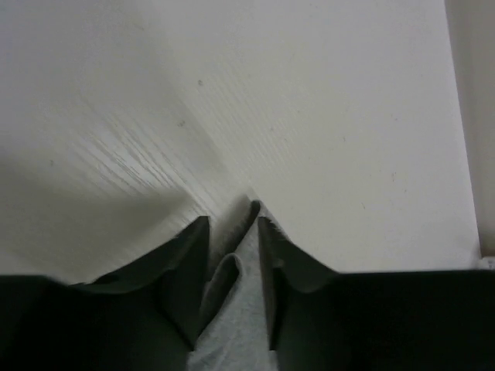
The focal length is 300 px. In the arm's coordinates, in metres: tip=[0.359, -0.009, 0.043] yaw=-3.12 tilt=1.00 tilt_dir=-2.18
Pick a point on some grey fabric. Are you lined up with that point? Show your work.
Grey fabric: pixel (233, 343)
Spot straight below the gripper: (206, 216)
Offset right in the picture ≈ 0.014 m
Offset up in the picture ≈ -0.081 m
Picture right, in the arm's axes = (cos(yaw), sin(yaw)) = (cos(-3.12), sin(-3.12)) = (-1.000, -0.022)
Picture up, in the arm's axes = (-sin(yaw), cos(yaw)) = (0.022, -1.000)
Move = offset right × picture right + offset up × picture up = 0.014 × (-1.000, -0.022) + (-0.081) × (0.022, -1.000) = (-0.016, 0.081) m
Target = tip + move = (0.359, -0.009) + (-0.016, 0.081) = (0.343, 0.072) m
Length of the move = √((-0.016)² + 0.081²) = 0.083 m
Lined up (within 0.02 m)? 0.083 ≥ 0.02, so no
